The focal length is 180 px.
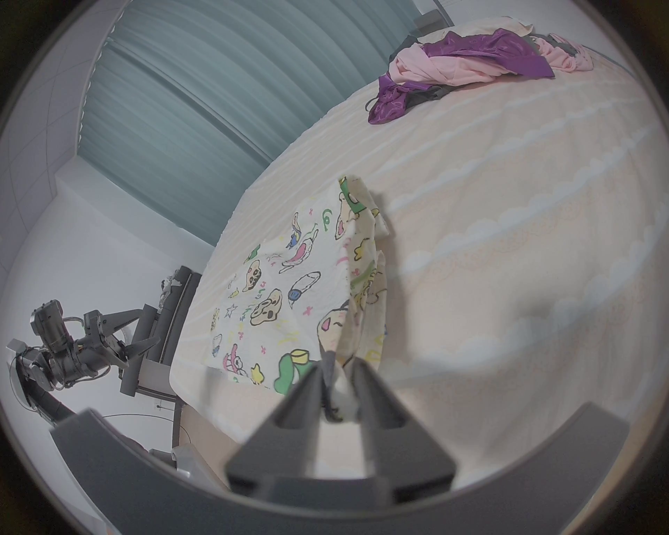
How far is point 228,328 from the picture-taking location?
18.4 centimetres

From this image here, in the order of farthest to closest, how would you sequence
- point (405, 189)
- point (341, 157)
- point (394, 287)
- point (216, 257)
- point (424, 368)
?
point (216, 257) → point (341, 157) → point (405, 189) → point (394, 287) → point (424, 368)

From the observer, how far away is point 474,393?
71mm

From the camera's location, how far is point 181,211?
1.728 metres

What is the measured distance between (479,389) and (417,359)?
0.139 feet

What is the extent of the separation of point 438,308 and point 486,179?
127 mm

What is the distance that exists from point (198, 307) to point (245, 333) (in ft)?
2.127

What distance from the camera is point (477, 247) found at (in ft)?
0.356

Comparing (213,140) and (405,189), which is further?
(213,140)

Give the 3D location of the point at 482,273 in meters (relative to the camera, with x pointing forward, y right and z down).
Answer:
(0.099, 0.098, 0.004)

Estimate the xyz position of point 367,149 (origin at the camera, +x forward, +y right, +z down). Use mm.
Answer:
(288, 61, -216)

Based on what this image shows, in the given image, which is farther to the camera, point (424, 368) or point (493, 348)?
point (424, 368)

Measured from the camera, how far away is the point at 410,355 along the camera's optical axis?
0.106 m

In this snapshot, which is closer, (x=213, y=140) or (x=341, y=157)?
(x=341, y=157)

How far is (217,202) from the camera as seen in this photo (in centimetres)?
170.5

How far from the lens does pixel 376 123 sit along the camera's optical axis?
322 mm

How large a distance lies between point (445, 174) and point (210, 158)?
1954 mm

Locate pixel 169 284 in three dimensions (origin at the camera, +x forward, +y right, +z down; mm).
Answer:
(1709, -1993, 197)

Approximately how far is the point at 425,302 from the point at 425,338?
0.97 inches

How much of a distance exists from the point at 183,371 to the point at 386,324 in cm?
66.1

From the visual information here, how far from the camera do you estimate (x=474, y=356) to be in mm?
81

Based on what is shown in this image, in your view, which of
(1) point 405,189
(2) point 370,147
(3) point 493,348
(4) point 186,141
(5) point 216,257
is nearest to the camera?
(3) point 493,348

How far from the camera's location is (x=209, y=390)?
0.829ft
